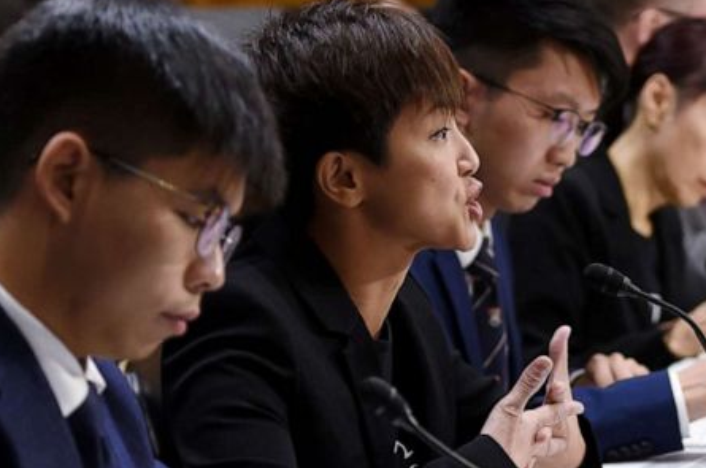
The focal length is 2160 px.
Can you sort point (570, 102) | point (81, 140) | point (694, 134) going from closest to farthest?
1. point (81, 140)
2. point (570, 102)
3. point (694, 134)

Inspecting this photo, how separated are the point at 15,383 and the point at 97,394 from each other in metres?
0.11

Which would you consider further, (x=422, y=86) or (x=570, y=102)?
(x=570, y=102)

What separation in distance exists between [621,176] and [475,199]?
3.87 feet

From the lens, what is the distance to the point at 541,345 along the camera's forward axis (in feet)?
10.3

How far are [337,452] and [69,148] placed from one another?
74cm

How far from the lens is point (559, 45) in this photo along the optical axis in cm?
290

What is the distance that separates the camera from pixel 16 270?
155cm

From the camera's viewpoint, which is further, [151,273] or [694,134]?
[694,134]

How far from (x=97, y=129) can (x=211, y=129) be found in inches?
3.1

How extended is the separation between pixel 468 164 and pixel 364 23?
7.7 inches

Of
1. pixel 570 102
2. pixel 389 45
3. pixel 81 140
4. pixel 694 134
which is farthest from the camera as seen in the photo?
pixel 694 134

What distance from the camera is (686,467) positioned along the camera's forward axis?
2.55 metres

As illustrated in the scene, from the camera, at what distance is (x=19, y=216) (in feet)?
5.07

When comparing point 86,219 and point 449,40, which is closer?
point 86,219

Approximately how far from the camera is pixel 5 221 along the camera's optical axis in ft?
5.09

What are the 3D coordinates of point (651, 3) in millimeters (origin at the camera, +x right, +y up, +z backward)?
(597, 461, -4323)

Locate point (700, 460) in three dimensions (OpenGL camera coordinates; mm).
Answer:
(419, -274, -2586)

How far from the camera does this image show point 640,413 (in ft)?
8.47

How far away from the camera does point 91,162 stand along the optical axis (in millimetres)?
1512

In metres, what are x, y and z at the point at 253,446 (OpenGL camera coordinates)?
(-0.09, -0.20, -2.04)

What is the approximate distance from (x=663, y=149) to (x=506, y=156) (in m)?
0.76

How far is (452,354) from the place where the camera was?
2.49 meters
